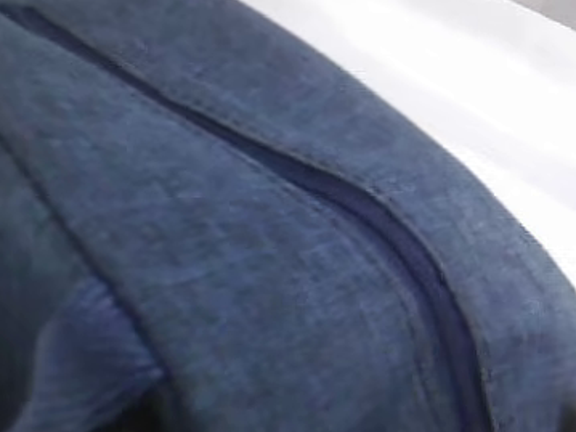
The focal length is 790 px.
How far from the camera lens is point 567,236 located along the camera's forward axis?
483 mm

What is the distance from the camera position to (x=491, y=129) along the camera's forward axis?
54.6 centimetres

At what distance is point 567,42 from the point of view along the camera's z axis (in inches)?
26.29

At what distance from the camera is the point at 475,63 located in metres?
0.605

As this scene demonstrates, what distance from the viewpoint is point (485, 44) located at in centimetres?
63.2

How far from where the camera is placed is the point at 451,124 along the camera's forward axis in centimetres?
53.8
